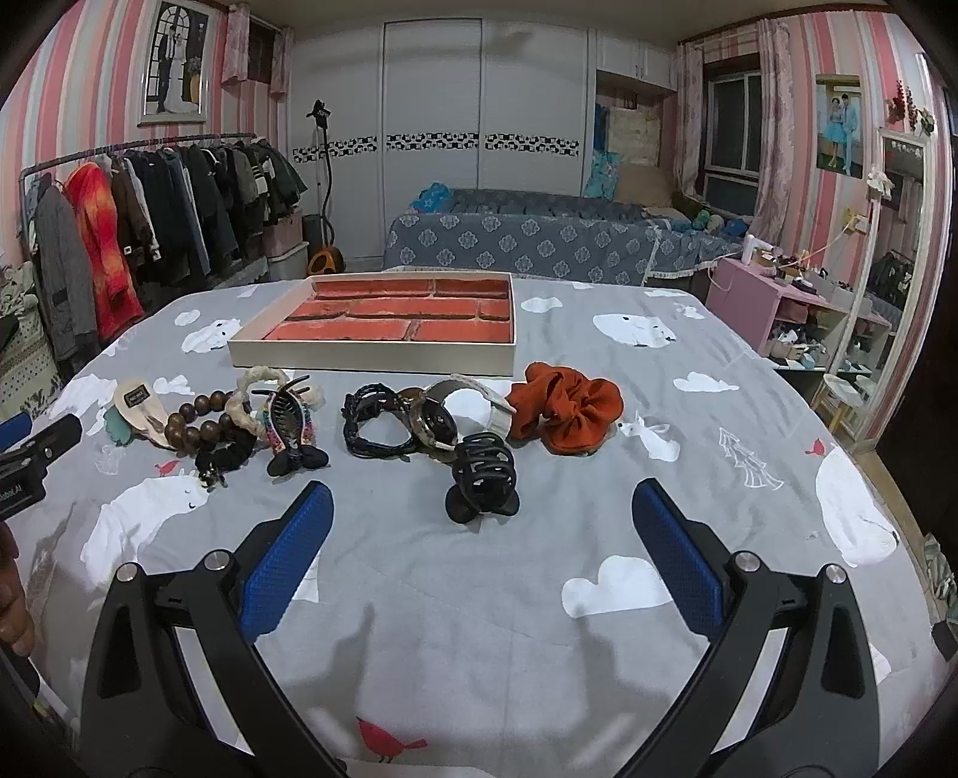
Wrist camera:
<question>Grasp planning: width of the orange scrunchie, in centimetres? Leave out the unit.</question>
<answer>8.1</answer>
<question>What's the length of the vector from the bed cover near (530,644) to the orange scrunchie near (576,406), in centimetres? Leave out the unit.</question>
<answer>17.7</answer>
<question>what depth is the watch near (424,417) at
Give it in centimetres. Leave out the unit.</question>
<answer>27.4</answer>
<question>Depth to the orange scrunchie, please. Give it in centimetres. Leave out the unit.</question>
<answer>27.8</answer>
